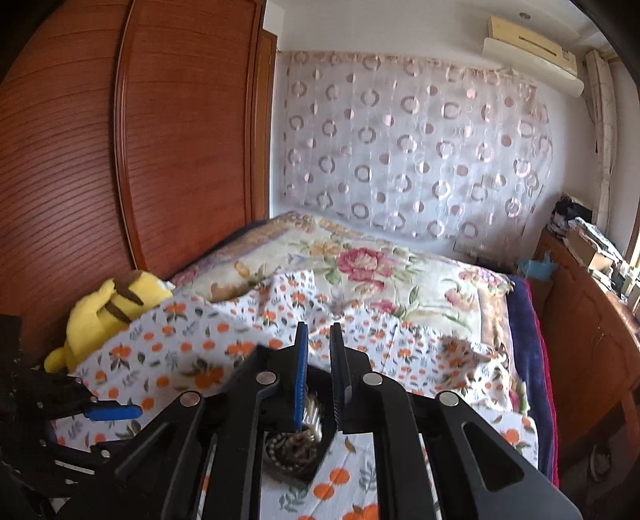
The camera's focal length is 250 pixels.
depth reading for point x=266, y=82 - 1.67 m
greater camera distance (point x=321, y=110, point x=409, y=400) - Point x=321, y=110
farther-by point x=236, y=194 vs point x=415, y=283 - 0.21 m
straight-line distance point x=236, y=194 to point x=452, y=132 - 1.59 m
Distance (point x=469, y=86, point x=321, y=110) - 1.25 m
camera-to-point x=452, y=132 distance - 1.43 m
viewer distance to point x=469, y=86 - 1.18 m
